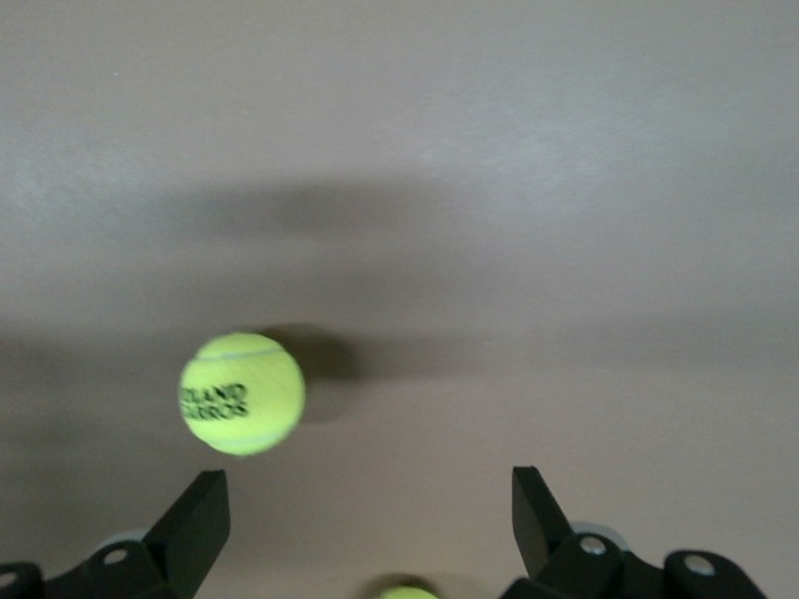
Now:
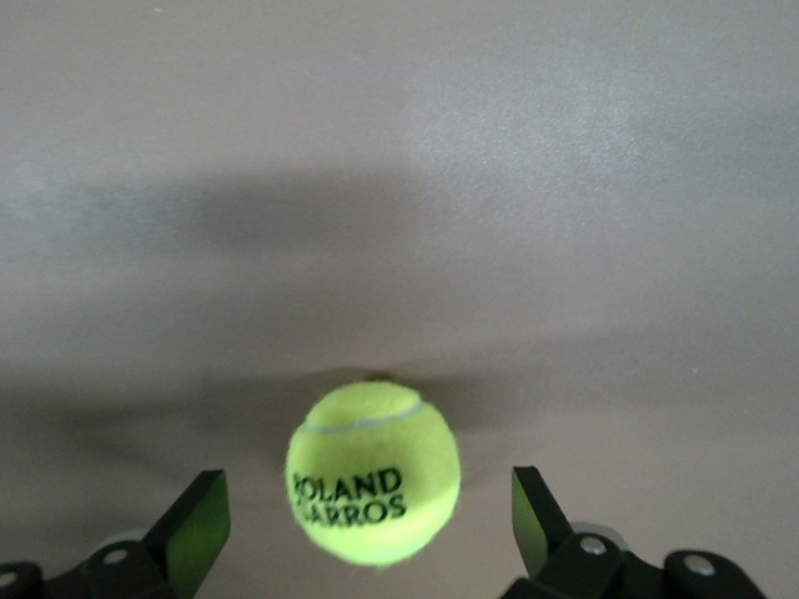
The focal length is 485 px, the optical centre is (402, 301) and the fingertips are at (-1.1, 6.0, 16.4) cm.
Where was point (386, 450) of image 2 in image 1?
[237, 373]
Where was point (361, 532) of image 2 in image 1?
[219, 425]
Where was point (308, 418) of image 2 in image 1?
[197, 352]
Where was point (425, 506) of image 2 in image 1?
[262, 411]
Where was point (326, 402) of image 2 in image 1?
[212, 343]
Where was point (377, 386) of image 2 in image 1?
[249, 335]
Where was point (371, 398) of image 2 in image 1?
[239, 342]
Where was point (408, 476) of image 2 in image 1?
[251, 390]
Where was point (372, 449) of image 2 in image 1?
[228, 372]
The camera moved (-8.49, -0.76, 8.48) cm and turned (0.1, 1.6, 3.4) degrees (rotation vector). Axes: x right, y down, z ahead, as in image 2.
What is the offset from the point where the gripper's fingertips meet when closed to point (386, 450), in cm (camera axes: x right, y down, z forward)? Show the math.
In image 1: (237, 373)
Lens distortion: small
Without the rotation = (237, 373) rotated by (-0.1, -1.6, -3.4) degrees = (226, 385)
Disparity in x = 226 − 386 = -160 px
Pixels from centre = 226 − 402 = -176 px
Depth = (focal length × move right − pixels from centre × move ahead) / disparity = (485 × (-8.49) − (-176) × 8.48) / (-160) = (-4117.65 − (-1492.48)) / (-160) = -2625.17 / (-160) = 16.4 cm
Right of the camera = (x − centre x) × depth / focal length = (386 − 402) × 16.4 / 485 = -0.5 cm
Down from the camera = (y − centre y) × depth / focal length = (450 − 301) × 16.4 / 485 = 5.0 cm
From the fingertips = (right, down, depth) − fingertips = (-0.5, 5.0, 16.4) − (-1.1, 6.0, 16.4) = (0.6, -1.0, 0.0) cm
Would closing now pinch that exact spot? yes
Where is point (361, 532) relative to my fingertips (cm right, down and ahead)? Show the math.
In image 1: (219, 425)
Lens distortion: small
Without the rotation = (219, 425) rotated by (-0.1, -1.6, -3.4) degrees = (211, 438)
Disparity in x = 211 − 361 = -150 px
Pixels from centre = 211 − 402 = -191 px
Depth = (focal length × move right − pixels from centre × move ahead) / disparity = (485 × (-8.49) − (-191) × 8.48) / (-150) = (-4117.65 − (-1619.68)) / (-150) = -2497.97 / (-150) = 16.7 cm
Right of the camera = (x − centre x) × depth / focal length = (361 − 402) × 16.7 / 485 = -1.4 cm
Down from the camera = (y − centre y) × depth / focal length = (532 − 301) × 16.7 / 485 = 8.0 cm
From the fingertips = (right, down, depth) − fingertips = (-1.4, 8.0, 16.7) − (-1.1, 6.0, 16.4) = (-0.3, 2.0, 0.3) cm
Would closing now pinch that exact spot? no
